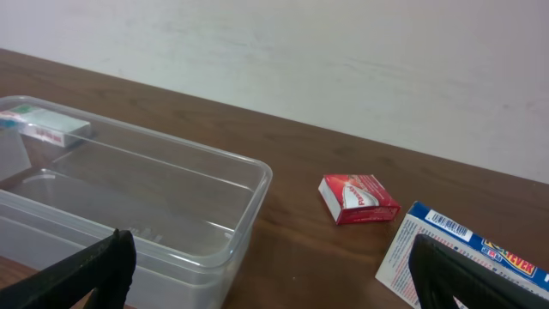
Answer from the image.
Is the gripper currently to the right of the red box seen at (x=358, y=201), so that it must move left? no
How far into the scene is the red box, counting from the camera? (Unit: cm) 35.0 centimeters
